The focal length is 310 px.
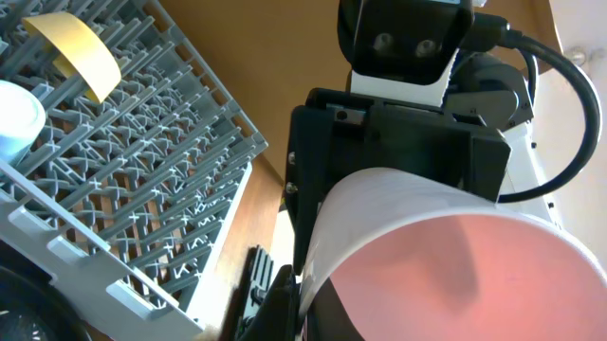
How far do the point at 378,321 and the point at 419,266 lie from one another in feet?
0.085

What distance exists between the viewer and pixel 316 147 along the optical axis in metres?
0.145

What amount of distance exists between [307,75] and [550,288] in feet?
2.454

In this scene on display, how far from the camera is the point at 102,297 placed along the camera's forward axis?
1.044ft

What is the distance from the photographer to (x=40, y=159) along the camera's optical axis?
0.345 metres

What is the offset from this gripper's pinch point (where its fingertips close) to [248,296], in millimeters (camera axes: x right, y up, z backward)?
(-101, -195, -463)

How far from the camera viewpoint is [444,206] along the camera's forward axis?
7.3 cm

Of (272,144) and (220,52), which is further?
(272,144)

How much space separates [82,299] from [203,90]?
44.5 cm

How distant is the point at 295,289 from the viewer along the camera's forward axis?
0.083 m

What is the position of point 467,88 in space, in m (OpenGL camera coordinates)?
(0.117, 0.060, -0.220)

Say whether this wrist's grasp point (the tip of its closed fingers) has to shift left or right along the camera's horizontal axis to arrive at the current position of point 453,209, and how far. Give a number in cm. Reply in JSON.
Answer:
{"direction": "right", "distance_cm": 3.6}

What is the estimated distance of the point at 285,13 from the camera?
72.4 cm

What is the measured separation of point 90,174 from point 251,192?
39.6 cm

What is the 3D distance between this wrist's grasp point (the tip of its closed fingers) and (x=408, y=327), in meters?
0.050

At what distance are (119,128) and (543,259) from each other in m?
0.542

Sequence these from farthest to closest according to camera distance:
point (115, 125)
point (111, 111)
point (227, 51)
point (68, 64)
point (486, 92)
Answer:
point (227, 51) > point (115, 125) > point (111, 111) > point (68, 64) > point (486, 92)

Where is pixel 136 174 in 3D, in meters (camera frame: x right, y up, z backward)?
(-0.256, -0.005, -0.468)

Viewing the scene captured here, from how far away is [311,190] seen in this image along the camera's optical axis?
137 mm

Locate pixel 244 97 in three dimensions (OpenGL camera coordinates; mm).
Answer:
(-159, 199, -821)

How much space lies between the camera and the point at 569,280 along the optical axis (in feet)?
0.291

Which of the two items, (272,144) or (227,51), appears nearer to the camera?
(227,51)

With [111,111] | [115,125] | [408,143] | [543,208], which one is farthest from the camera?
[115,125]

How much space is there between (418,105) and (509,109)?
3.91 inches

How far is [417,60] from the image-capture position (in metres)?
0.146

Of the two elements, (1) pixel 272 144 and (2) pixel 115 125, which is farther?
(1) pixel 272 144

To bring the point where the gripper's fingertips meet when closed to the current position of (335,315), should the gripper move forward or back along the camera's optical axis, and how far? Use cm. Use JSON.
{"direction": "back", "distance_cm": 3.2}
